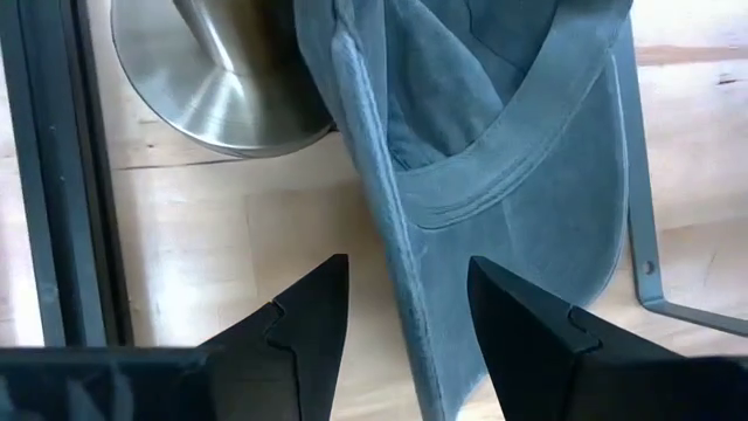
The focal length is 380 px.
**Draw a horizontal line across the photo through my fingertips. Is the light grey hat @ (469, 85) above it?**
yes

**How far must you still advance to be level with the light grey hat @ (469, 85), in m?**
0.088

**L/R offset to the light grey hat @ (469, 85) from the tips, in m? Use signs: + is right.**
0.033

